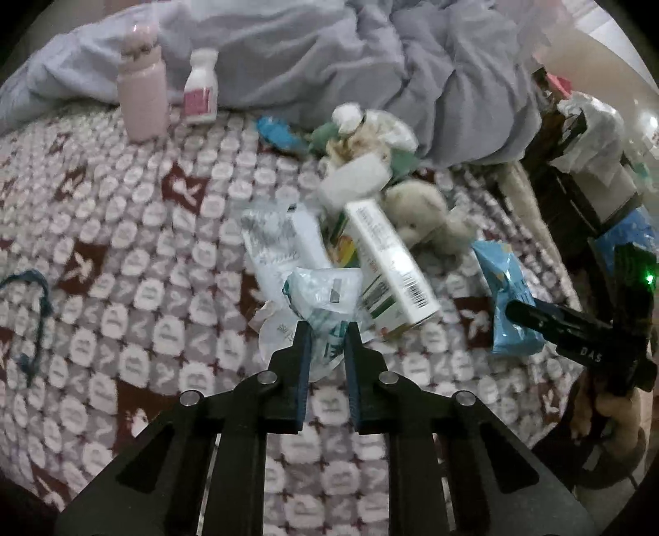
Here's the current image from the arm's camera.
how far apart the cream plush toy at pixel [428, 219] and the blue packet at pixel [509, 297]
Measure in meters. About 0.102 m.
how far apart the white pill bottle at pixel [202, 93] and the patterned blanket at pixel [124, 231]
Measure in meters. About 0.201 m.
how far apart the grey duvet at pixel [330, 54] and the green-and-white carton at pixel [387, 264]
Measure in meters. About 0.250 m.
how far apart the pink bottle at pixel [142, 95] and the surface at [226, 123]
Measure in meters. About 0.134 m.
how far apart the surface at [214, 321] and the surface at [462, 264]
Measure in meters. About 0.250 m.
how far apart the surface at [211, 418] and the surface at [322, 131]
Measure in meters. About 0.287 m.
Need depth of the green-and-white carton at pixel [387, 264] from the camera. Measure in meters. About 0.169 m.
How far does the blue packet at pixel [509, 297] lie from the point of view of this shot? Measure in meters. About 0.180 m.
